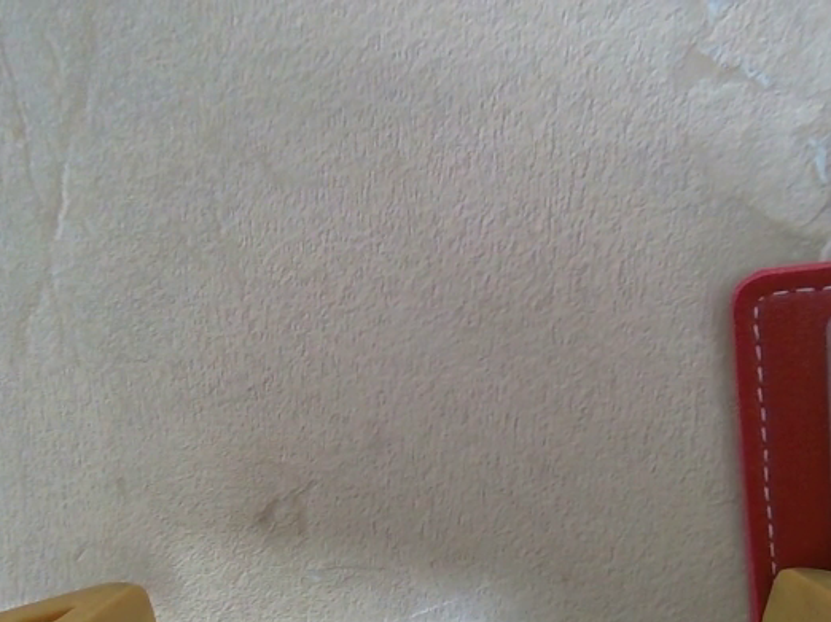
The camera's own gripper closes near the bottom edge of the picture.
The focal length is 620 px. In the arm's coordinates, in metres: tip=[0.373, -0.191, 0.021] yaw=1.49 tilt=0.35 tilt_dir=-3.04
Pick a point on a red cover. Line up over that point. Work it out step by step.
Red cover: pixel (785, 306)
Where the gripper would land: (456, 586)
Offset right in the image: about 0.047 m
Offset up in the image: about 0.045 m
Image right, in the arm's axes = (cos(yaw), sin(yaw)) = (cos(1.49), sin(1.49)) = (0.081, 0.997)
Image up, in the arm's axes = (-sin(yaw), cos(yaw)) = (-0.997, 0.081)
Move = offset right * image right + offset up * image up = 0.047 * (0.081, 0.997) + 0.045 * (-0.997, 0.081) = (-0.041, 0.051) m
New position = tip + move = (0.373, -0.191) + (-0.041, 0.051) = (0.332, -0.140) m
Length of the move = sqrt((-0.041)^2 + 0.051^2) = 0.065 m
Lined up before moving (within 0.02 m)? 0.065 >= 0.02, so no
